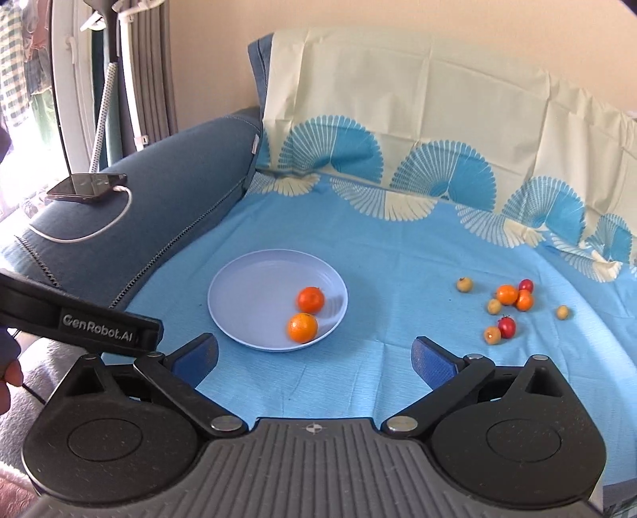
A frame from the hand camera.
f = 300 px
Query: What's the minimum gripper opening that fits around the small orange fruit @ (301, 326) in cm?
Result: 3.8
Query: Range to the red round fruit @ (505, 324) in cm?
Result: 38.8
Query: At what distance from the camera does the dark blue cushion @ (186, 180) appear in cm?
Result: 49.9
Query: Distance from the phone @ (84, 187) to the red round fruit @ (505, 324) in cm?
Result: 68.3
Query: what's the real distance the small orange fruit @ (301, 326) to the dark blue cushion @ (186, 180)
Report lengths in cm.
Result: 34.9
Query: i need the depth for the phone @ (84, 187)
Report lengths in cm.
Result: 34.6
